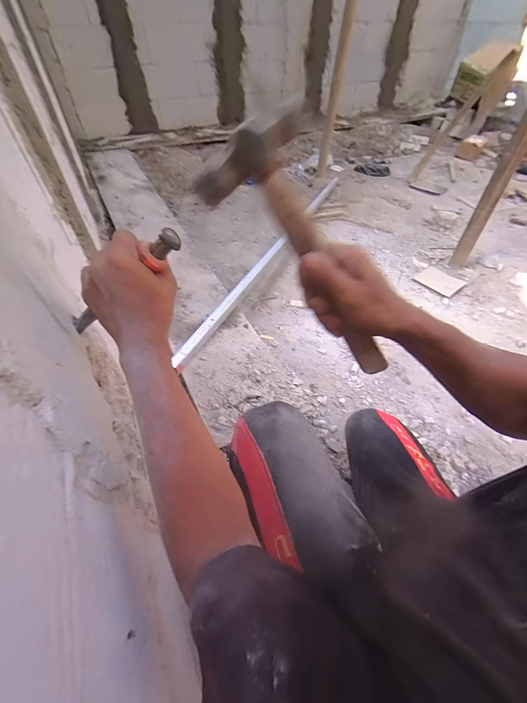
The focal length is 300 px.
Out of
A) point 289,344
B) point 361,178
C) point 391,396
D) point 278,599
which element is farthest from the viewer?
point 361,178

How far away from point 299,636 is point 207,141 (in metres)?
2.756

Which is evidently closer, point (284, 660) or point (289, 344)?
point (284, 660)

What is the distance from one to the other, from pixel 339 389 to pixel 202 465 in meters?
0.766

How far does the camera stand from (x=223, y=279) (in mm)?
1363

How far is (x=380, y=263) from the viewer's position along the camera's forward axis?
4.674 feet

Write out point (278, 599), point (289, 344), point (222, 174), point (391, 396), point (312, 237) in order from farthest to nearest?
point (289, 344) > point (391, 396) > point (312, 237) > point (222, 174) > point (278, 599)

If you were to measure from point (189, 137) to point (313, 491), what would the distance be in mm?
2661

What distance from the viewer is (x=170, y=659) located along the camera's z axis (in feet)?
1.076

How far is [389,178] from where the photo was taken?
6.765 feet

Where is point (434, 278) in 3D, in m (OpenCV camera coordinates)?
(0.762, -0.328, 1.332)

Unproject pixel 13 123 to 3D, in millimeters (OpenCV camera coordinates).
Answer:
(-422, -385, 503)

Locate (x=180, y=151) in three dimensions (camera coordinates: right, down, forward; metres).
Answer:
(-0.595, -1.443, 2.150)

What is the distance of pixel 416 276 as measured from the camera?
135.2 cm

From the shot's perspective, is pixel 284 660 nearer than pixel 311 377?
Yes

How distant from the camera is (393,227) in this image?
1599 millimetres

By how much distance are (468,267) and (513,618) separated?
5.282 feet

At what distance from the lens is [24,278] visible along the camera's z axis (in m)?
0.284

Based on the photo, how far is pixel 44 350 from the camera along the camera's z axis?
269 millimetres

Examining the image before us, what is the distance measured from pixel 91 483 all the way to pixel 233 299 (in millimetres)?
825

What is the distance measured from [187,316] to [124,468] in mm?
696

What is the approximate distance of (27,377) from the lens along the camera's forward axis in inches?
8.93

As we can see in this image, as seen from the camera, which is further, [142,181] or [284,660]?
[142,181]
